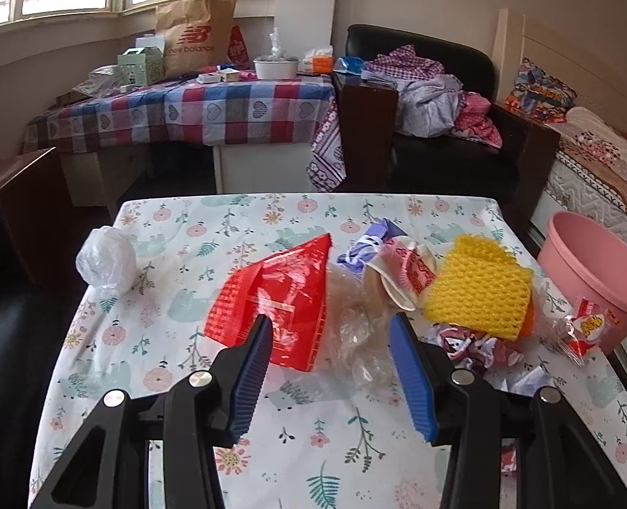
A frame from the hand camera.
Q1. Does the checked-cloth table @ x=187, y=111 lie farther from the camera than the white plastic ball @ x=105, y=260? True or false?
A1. True

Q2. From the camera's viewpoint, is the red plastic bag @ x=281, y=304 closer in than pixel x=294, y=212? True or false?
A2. True

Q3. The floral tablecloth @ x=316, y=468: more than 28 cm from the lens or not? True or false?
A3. False

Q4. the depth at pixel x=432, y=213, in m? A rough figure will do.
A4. Approximately 0.38 m

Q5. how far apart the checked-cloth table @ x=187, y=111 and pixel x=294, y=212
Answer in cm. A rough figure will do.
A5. Approximately 76 cm

